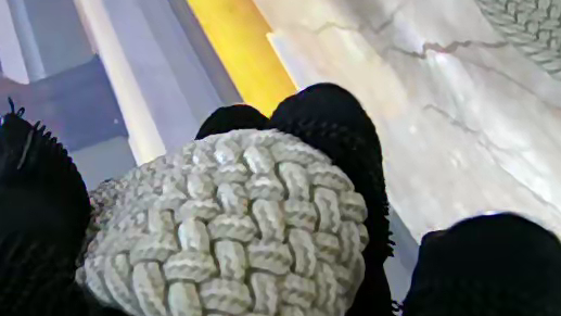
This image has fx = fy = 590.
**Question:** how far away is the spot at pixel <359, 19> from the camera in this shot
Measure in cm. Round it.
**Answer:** 38 cm

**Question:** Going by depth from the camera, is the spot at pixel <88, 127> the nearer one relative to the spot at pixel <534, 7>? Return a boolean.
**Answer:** False

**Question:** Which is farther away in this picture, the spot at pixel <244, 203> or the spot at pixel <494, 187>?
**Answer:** The spot at pixel <494, 187>

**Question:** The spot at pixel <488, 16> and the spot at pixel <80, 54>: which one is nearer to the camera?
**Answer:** The spot at pixel <488, 16>

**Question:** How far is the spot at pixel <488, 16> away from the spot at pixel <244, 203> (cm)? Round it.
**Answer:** 19 cm

